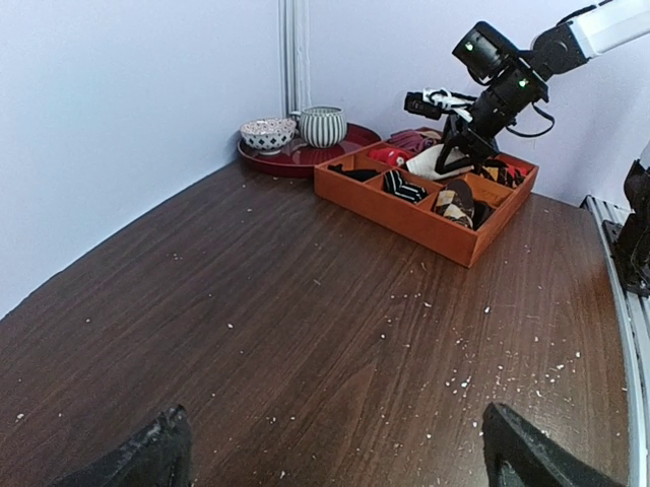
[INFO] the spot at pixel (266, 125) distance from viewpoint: 65.8 cm
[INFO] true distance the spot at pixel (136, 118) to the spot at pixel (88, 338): 34.3 cm
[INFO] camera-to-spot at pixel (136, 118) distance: 44.8 cm
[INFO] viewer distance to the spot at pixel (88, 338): 29.9 cm
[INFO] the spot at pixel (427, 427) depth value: 24.3 cm
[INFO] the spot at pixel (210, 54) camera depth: 53.4 cm
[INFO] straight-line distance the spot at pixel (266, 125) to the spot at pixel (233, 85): 11.0 cm
